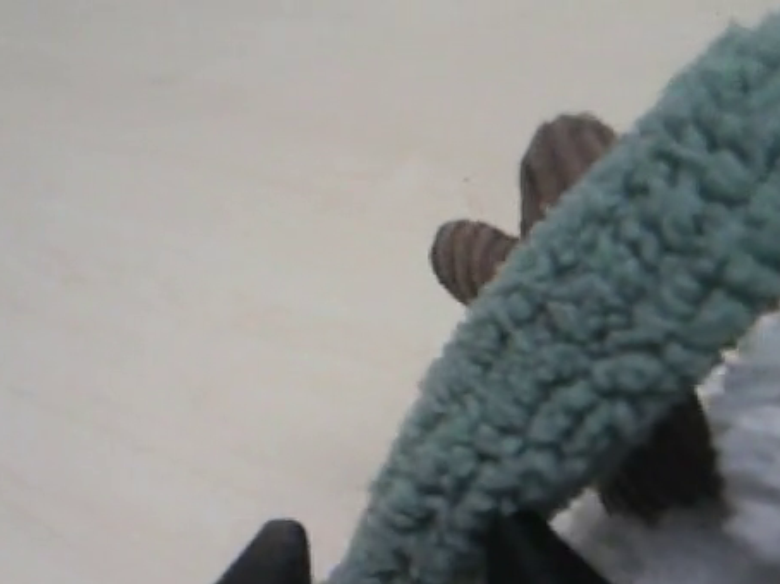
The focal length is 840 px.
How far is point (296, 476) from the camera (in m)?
0.255
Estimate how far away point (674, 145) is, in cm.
8.4
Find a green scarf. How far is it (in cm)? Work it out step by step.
Location: (591, 327)
Edges: (502, 269), (661, 419)
Span in pixels = √((661 − 502)² + (419 − 269)²) = 219 px
Actual span ≈ 2.4 cm
Depth = focal length × actual span ÷ span in pixels = 840 × 2.4 ÷ 219 = 9.2 cm
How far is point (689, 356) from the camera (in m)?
0.088
